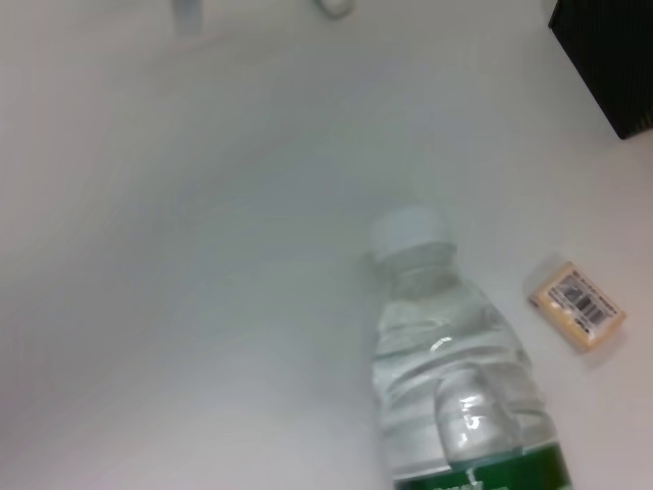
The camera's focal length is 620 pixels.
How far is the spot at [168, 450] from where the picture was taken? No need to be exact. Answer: Around 10 in
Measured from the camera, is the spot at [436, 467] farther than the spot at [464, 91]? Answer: No
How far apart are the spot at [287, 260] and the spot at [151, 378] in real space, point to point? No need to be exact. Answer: Around 3 in
